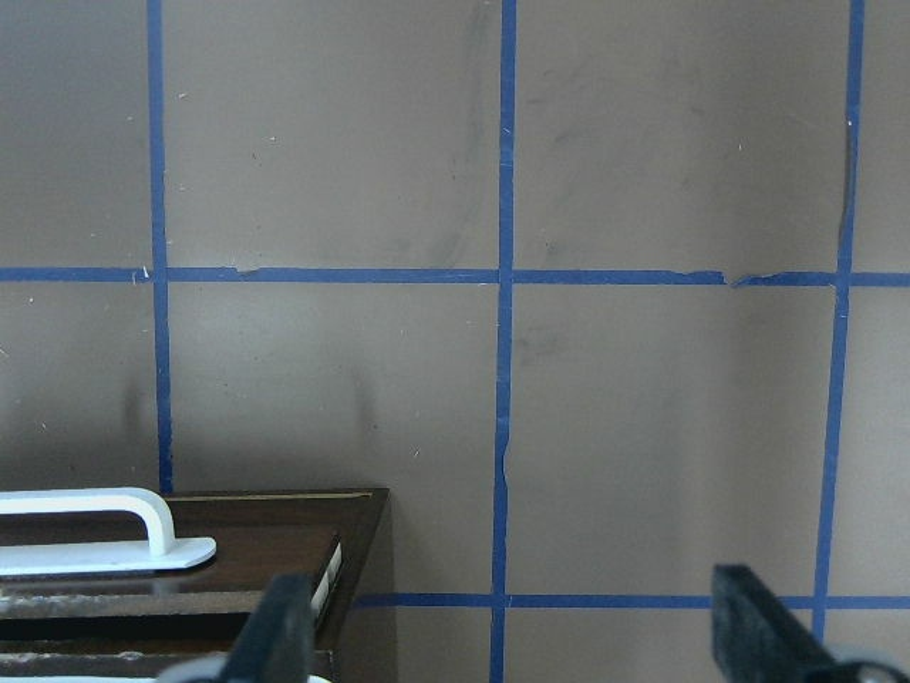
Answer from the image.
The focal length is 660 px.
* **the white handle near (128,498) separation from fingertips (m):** 0.27
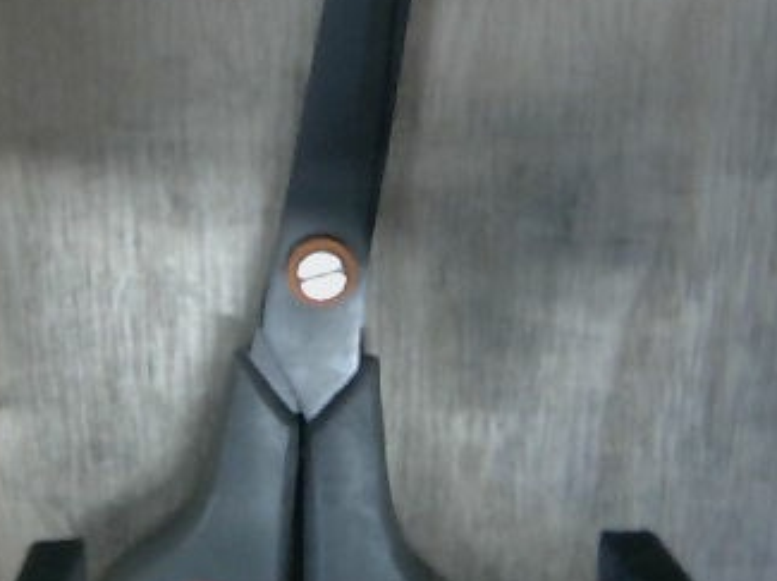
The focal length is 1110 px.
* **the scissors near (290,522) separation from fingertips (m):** 0.02
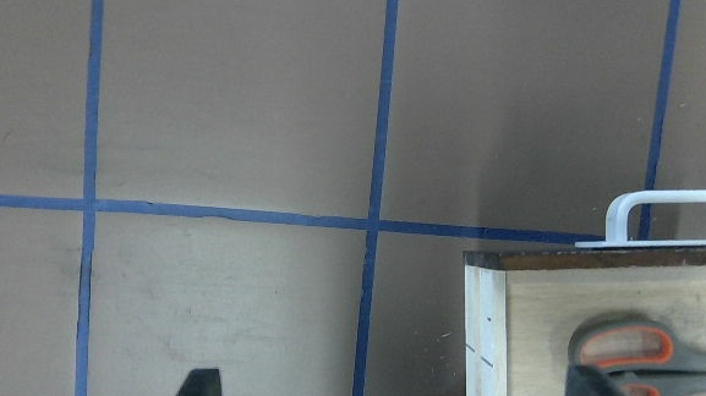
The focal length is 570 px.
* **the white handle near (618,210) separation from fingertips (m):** 0.25
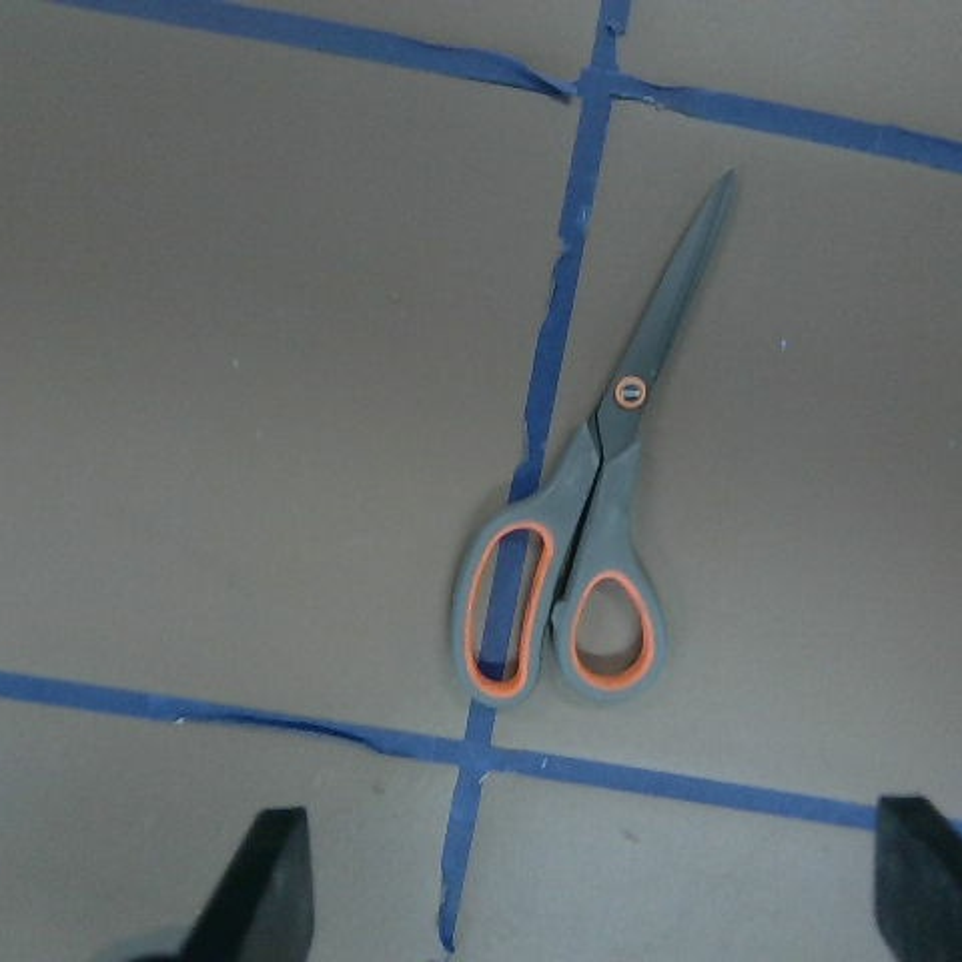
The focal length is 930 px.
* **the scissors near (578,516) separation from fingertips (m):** 0.17
